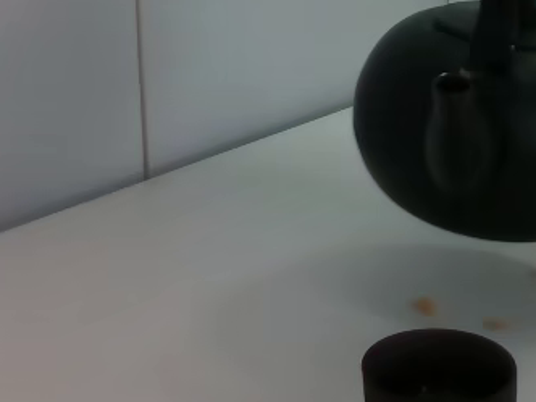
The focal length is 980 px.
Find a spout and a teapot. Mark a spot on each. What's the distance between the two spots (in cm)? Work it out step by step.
Spout: pixel (460, 138), depth ≈ 36.4 cm
Teapot: pixel (504, 115), depth ≈ 36.3 cm
Difference in the image plane ≈ 1.8 cm
Depth difference = 36.4 - 36.3 = 0.1 cm
Distance = √(difference in the image plane² + depth difference²) = √(1.8² + 0.1²) = 1.8 cm
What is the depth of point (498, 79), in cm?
36.5
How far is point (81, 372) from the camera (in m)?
0.392
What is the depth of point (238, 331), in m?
0.423
